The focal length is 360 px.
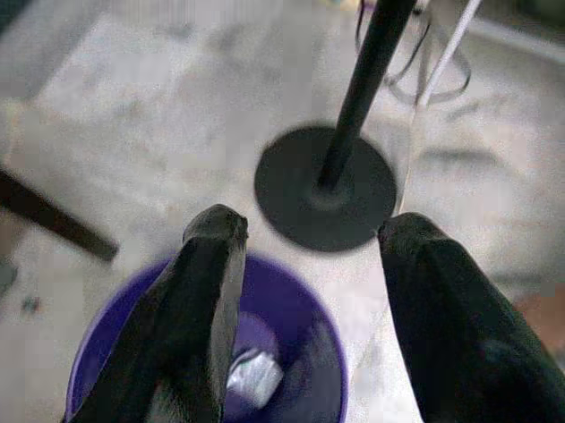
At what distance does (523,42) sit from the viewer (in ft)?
2.444

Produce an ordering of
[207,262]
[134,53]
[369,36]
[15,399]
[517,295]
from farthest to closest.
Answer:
1. [134,53]
2. [517,295]
3. [15,399]
4. [369,36]
5. [207,262]

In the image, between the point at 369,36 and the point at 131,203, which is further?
the point at 131,203

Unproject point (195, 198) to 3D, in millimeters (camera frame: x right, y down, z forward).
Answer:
(-171, -24, 721)

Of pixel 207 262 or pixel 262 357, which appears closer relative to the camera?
pixel 207 262

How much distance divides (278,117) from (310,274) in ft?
1.128

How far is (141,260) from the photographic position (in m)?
0.677

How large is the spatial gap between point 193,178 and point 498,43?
789mm

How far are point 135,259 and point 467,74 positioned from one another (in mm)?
827

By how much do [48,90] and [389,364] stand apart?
89.4 cm

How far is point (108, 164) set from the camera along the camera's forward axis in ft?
2.427

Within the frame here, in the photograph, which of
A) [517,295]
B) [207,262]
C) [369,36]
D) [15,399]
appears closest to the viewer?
[207,262]

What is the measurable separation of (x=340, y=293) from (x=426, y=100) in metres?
0.468

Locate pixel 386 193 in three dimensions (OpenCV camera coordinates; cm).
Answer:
(20.3, -3.5, 71.7)

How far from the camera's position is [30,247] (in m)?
0.676

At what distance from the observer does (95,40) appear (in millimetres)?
842

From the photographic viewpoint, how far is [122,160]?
744 mm

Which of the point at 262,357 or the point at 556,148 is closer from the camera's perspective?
the point at 262,357

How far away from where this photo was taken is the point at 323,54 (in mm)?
846

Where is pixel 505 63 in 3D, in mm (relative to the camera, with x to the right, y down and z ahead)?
(527, -352, 860)

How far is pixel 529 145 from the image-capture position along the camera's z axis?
0.802 meters

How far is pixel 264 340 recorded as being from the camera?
0.622 metres

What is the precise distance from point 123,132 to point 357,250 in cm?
53.9
